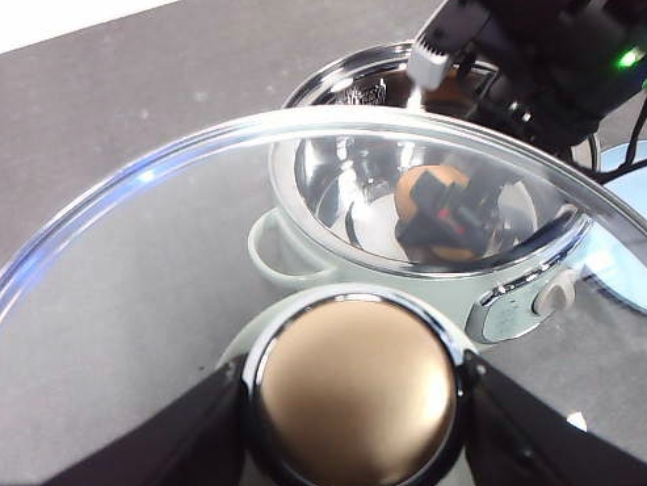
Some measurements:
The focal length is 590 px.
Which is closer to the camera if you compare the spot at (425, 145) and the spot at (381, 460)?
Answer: The spot at (381, 460)
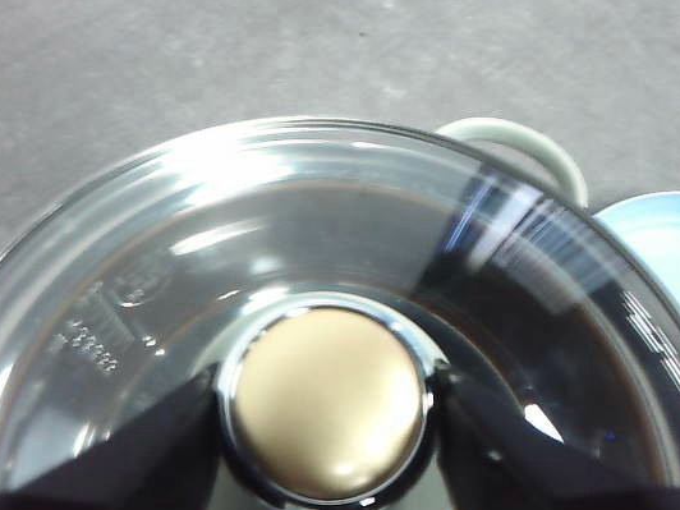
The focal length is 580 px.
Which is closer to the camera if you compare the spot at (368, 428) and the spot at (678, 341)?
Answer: The spot at (368, 428)
